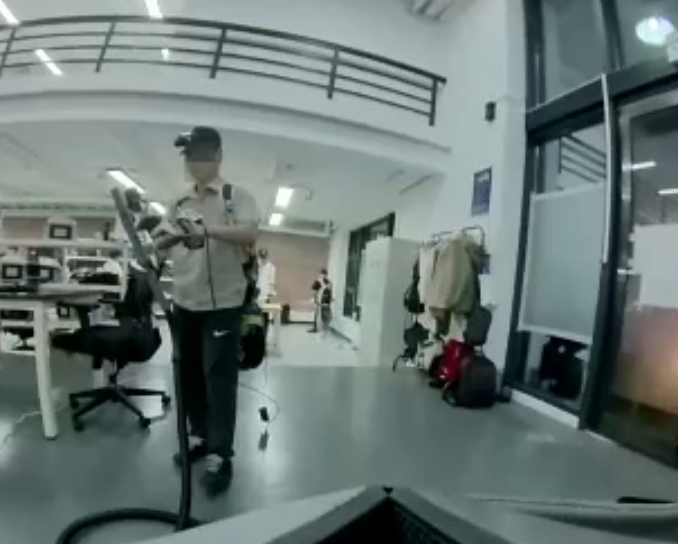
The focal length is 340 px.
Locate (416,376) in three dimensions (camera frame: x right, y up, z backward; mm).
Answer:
(844, -1146, -3528)

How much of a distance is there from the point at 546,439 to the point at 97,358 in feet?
9.650

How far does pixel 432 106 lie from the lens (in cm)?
412.6

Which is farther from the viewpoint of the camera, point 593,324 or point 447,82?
point 447,82

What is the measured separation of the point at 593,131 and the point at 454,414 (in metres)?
2.630

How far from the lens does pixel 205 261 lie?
4.836 feet

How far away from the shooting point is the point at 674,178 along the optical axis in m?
1.581

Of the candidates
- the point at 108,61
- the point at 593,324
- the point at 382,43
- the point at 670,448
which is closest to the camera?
the point at 670,448

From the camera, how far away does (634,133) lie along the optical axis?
188.9 cm

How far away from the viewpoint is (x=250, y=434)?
1.855 meters

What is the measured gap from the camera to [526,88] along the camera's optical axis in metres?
2.999

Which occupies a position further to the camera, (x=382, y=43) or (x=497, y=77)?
(x=382, y=43)

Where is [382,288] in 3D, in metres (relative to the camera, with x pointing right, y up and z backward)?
(0.561, -0.211, -4.340)

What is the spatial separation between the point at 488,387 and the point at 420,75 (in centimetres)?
386.7

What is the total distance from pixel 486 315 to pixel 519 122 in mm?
1971

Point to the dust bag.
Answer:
(631, 518)

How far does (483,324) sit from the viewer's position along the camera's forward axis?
2.624 m

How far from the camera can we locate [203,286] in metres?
1.465
